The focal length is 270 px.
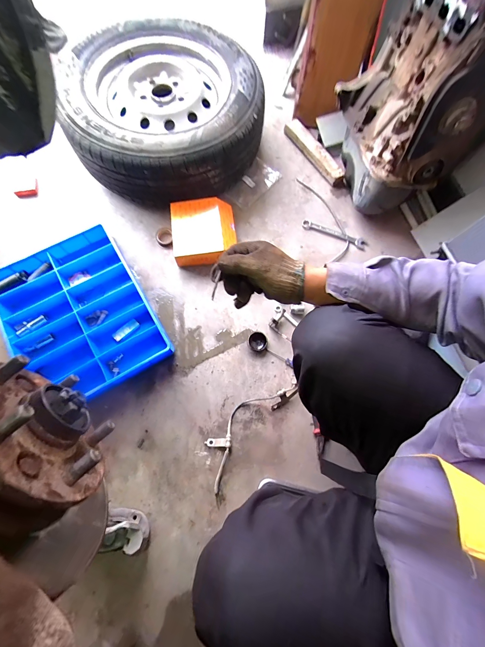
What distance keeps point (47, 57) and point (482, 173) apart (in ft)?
3.091

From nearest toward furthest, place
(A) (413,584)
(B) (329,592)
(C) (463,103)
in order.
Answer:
(A) (413,584) → (B) (329,592) → (C) (463,103)

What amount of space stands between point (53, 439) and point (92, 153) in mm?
772

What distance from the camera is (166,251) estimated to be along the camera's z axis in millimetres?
822

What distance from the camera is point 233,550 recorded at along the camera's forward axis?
31.4 centimetres

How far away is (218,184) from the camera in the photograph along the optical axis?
786mm

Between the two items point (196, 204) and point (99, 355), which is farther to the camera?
point (196, 204)

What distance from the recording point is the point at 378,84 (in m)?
0.716

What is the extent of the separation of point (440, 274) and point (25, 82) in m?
0.546

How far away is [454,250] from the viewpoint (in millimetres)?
723

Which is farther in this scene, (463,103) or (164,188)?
(164,188)

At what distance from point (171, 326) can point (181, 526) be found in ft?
1.592

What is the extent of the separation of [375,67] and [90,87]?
2.794 feet

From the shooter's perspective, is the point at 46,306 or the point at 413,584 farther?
the point at 46,306

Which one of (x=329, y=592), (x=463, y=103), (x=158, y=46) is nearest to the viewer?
(x=329, y=592)

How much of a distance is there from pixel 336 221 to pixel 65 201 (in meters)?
0.884

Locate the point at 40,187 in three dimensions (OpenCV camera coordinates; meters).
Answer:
(-0.647, -0.434, 0.848)

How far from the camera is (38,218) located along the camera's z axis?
83.3cm

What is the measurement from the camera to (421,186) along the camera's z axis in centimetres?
71.7

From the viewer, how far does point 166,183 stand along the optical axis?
0.776m

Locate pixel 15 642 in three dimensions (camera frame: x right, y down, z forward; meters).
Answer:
(-0.120, 0.168, 0.140)

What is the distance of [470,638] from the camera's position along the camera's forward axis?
0.175 m

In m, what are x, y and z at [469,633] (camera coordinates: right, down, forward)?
(0.152, 0.207, 0.178)
